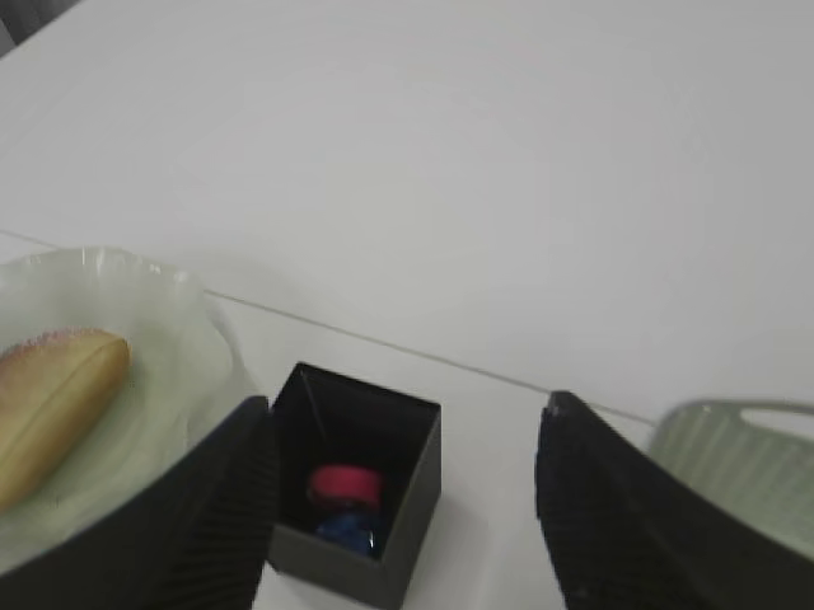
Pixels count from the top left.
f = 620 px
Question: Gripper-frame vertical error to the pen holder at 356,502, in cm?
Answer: Down 15.0 centimeters.

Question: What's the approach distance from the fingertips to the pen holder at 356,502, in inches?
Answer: 5.2 inches.

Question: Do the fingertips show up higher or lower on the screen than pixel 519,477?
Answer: Higher.

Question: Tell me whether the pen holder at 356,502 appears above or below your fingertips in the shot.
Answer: Below.

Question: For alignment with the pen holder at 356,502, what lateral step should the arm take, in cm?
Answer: Left 2.1 centimeters.

